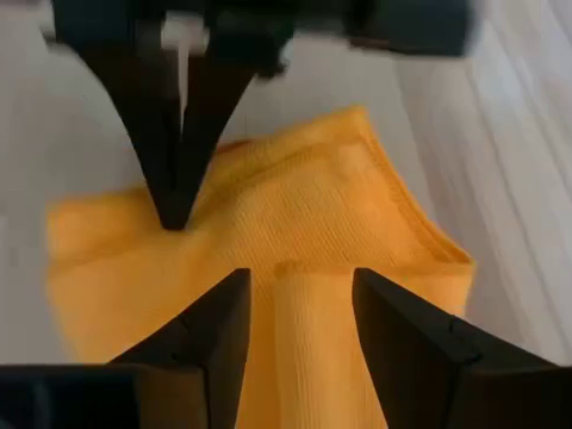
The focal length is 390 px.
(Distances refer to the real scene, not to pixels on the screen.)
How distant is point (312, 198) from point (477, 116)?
12.4 centimetres

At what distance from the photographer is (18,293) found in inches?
5.94

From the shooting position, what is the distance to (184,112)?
0.138 m

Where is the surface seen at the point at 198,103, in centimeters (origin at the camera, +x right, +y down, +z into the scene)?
(-3.0, -3.9, 13.4)

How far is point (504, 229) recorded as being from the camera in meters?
0.210

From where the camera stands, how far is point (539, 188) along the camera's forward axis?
8.85 inches

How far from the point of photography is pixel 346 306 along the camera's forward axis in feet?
0.541

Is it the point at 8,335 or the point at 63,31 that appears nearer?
the point at 63,31

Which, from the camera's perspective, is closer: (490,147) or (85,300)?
(85,300)

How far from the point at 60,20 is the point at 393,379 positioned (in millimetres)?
131

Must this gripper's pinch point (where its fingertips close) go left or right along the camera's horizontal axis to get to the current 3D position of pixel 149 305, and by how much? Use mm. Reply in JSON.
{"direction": "left", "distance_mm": 62}

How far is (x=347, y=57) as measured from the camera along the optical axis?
0.230 metres

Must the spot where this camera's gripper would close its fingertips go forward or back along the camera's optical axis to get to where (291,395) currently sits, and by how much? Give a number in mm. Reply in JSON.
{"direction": "forward", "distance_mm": 39}

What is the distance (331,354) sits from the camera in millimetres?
156

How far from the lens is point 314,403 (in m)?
0.148

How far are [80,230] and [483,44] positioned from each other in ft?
0.869

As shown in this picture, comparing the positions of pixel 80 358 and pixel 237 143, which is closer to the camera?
pixel 80 358

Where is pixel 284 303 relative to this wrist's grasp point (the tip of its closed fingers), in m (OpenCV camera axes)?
(-0.008, 0.017, 0.050)

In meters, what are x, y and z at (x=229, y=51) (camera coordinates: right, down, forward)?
(-0.018, -0.051, 0.121)

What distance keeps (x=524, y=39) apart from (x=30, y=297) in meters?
0.328

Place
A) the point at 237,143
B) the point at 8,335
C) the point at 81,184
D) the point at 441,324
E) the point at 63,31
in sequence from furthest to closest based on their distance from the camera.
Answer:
the point at 237,143 → the point at 81,184 → the point at 8,335 → the point at 63,31 → the point at 441,324

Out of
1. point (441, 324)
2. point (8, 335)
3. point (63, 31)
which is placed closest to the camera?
point (441, 324)

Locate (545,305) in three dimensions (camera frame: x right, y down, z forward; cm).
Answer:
(13.1, 4.6, 19.9)

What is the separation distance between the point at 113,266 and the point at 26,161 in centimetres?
6.6

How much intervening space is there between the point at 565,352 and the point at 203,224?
0.186 meters

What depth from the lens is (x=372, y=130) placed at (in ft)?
0.690

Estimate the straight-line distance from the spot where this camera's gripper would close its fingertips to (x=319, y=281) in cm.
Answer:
5.6
